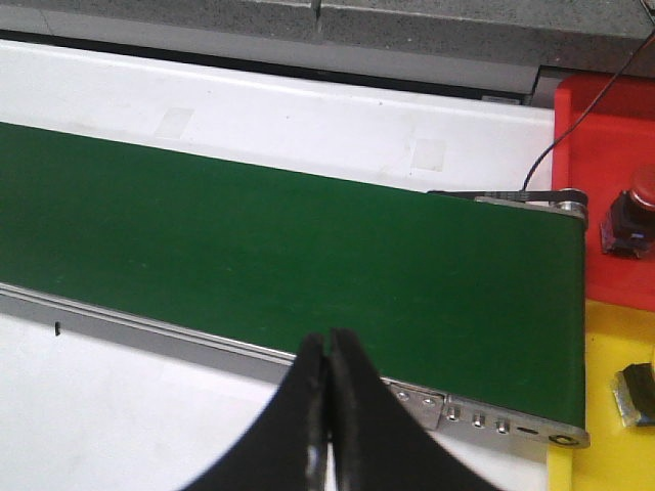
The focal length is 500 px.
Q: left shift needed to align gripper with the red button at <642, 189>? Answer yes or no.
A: no
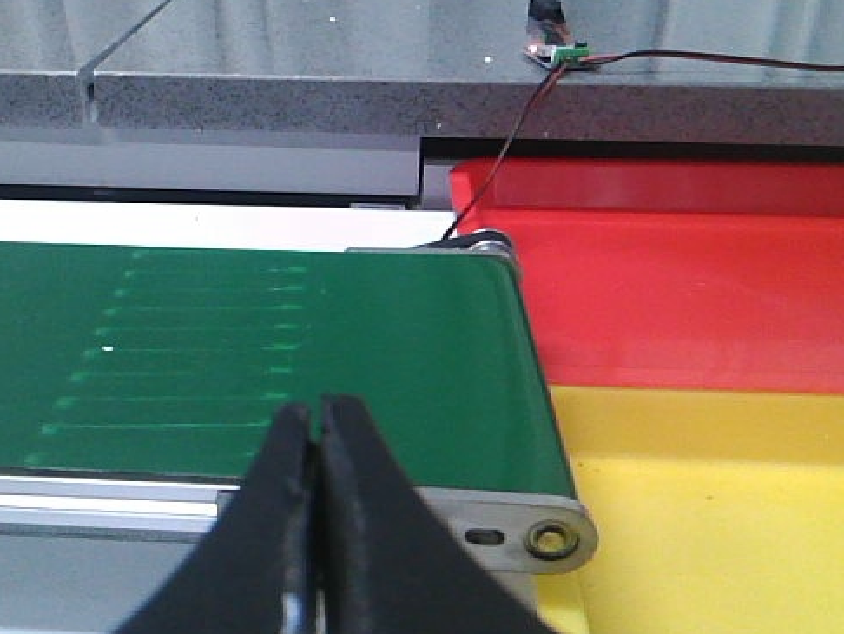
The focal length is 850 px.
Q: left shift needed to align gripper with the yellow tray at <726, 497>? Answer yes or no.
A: no
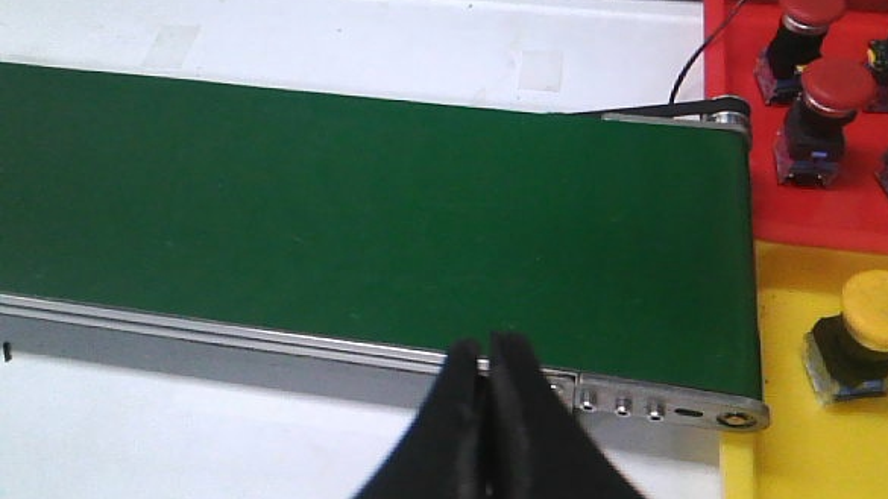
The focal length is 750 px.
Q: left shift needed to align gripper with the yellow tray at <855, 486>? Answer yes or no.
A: no
